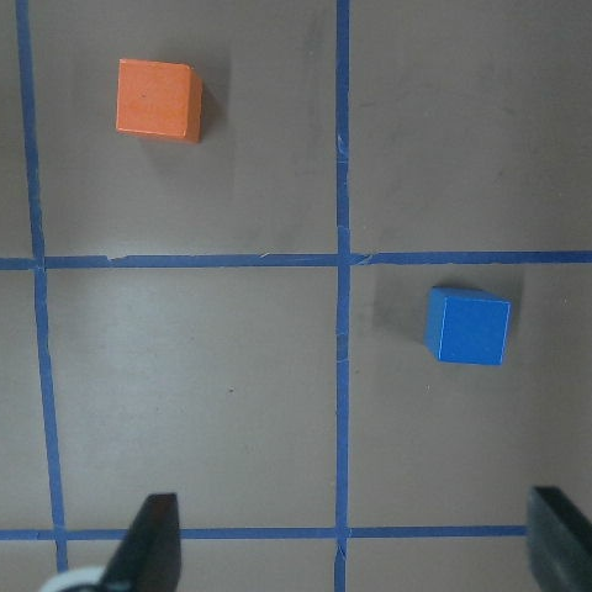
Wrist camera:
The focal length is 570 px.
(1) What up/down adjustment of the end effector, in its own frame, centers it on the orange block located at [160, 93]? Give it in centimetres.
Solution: For the arm to point straight at the orange block located at [160, 93], its up/down shift in the gripper frame is 17.6 centimetres up.
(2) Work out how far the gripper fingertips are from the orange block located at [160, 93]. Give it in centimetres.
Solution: The distance separating the orange block located at [160, 93] from the fingertips is 32.6 centimetres.
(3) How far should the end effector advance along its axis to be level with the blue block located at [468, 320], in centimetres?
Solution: Along the tool axis, the blue block located at [468, 320] sits beyond the tool tip by 26.5 centimetres.
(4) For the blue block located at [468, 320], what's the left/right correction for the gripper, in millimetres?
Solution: Measured left/right from the fingertips, the blue block located at [468, 320] sits 106 millimetres right.
